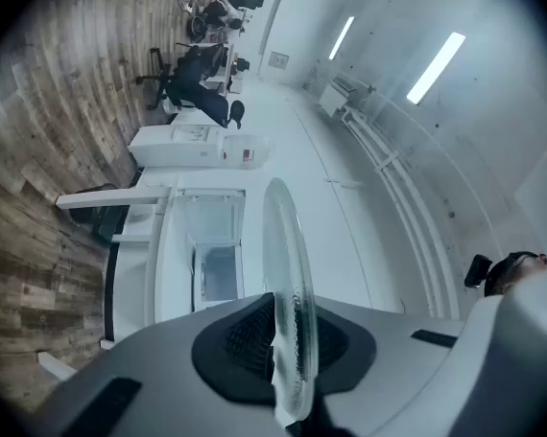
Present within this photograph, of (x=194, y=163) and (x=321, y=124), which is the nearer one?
(x=194, y=163)

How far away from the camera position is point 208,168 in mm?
1368

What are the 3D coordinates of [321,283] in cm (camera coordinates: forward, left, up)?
(107.3, -38.3, -52.2)

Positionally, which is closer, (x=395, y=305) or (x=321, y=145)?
(x=395, y=305)

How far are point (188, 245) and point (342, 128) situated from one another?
11.853 feet

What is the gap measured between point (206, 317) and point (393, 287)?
1906 millimetres

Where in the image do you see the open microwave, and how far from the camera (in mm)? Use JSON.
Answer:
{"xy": [218, 269], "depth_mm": 708}

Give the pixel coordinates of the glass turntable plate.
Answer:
(288,239)

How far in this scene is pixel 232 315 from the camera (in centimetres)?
7.2

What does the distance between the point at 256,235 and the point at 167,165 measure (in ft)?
3.638

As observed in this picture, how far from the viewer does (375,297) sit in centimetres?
111.4

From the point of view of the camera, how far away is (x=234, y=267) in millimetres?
723

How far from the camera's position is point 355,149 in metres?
2.473

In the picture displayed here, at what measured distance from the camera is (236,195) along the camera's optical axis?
0.493 meters

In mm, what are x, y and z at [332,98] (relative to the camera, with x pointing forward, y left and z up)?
(2525, -1266, 2642)

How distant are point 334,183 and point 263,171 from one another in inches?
35.80

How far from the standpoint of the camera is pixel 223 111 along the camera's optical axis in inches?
46.52

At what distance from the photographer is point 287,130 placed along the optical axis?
2162 mm

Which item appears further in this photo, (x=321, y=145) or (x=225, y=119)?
(x=321, y=145)

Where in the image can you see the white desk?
(136, 279)
